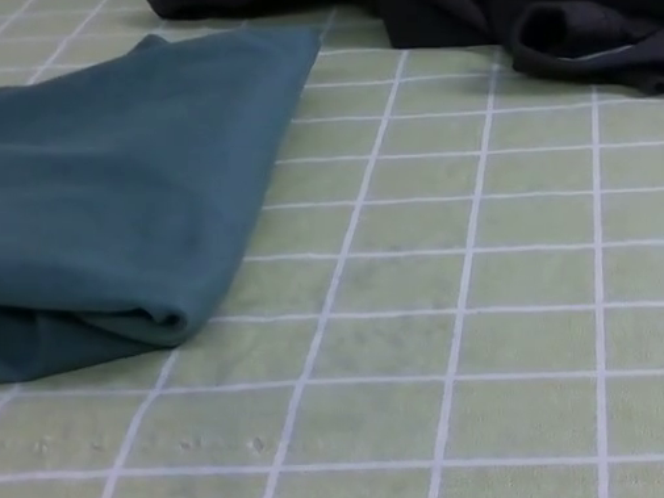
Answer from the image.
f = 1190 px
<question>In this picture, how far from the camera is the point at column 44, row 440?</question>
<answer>Estimated at 38.6 cm.</answer>
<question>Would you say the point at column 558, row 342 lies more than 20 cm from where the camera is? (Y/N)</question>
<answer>Y</answer>
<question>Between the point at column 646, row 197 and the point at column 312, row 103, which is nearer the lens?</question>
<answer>the point at column 646, row 197</answer>
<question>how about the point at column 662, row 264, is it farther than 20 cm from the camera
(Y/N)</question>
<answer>Y</answer>
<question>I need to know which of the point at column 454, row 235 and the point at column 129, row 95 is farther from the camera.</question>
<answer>That's the point at column 129, row 95.</answer>
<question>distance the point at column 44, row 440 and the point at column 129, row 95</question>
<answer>roughly 18.4 cm</answer>
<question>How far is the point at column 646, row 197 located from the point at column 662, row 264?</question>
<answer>Around 4.9 cm, point to point.</answer>
